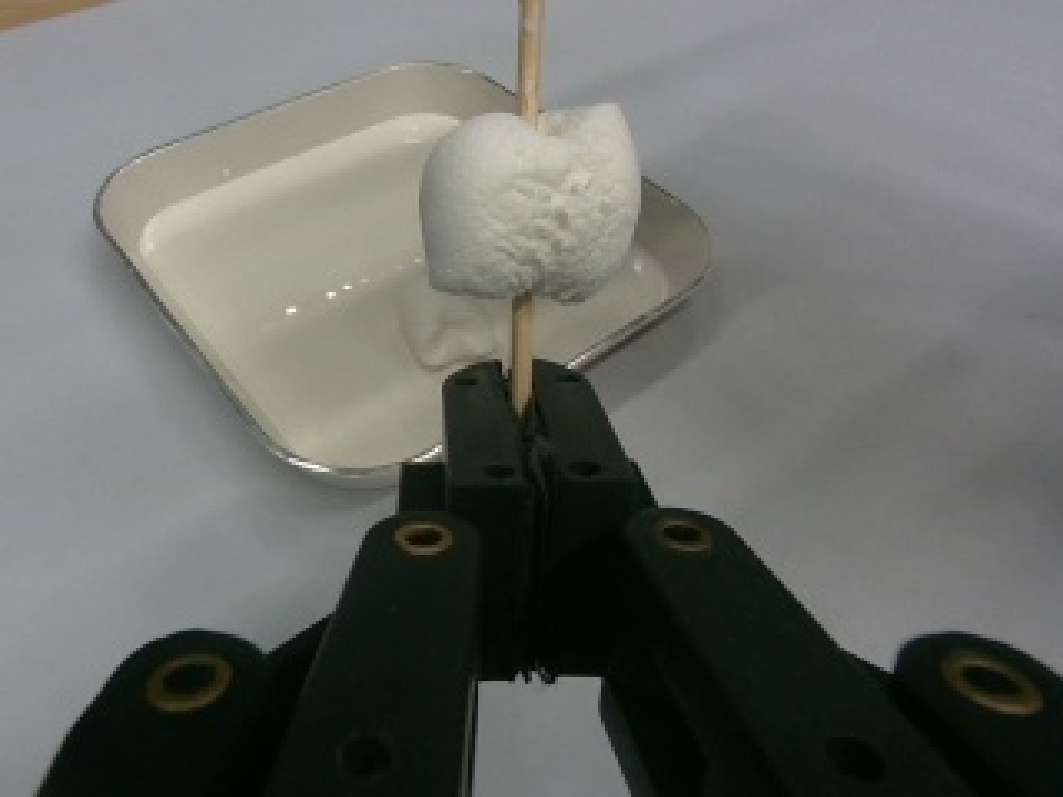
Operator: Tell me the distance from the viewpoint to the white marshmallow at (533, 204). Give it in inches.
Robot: The white marshmallow at (533, 204) sits about 3.9 inches away.
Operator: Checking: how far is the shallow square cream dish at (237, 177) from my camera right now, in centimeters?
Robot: Somewhere near 25.6 centimeters.
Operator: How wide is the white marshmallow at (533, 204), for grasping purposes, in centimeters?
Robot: I'd say 2.3 centimeters.
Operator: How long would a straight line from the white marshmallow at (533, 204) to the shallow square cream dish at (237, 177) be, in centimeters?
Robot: I get 18.6 centimeters.
